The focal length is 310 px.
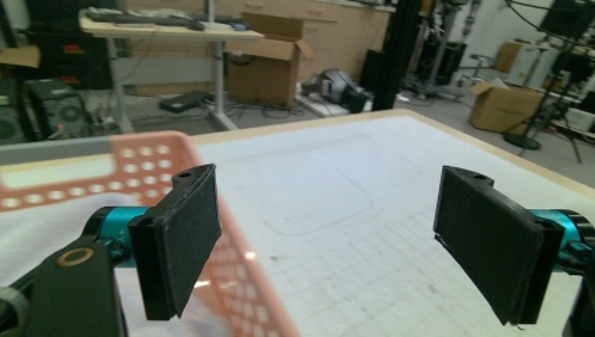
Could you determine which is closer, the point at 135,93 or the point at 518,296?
the point at 518,296

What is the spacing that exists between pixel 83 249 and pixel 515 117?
10.128 feet

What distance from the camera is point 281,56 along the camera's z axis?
7.264 ft

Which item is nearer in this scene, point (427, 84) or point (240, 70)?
point (240, 70)

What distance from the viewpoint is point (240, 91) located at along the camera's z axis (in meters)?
2.439

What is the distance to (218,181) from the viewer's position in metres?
0.380

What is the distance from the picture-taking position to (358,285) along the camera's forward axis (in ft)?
0.879

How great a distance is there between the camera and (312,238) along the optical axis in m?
0.313

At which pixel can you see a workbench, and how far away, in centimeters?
(169, 31), 137.2 centimeters

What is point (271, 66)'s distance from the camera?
7.576 ft

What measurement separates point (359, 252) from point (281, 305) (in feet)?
0.540

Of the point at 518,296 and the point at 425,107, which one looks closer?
the point at 518,296

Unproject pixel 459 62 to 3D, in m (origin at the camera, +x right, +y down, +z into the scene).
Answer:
(1.988, -1.304, 3.721)

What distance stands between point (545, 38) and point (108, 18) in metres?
3.898

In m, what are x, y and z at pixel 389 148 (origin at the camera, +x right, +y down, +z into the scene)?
(0.159, -0.036, 0.530)

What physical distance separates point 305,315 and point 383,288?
7.7 cm

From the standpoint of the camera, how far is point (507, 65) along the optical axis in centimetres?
362.6

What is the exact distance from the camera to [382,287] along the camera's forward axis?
269 mm
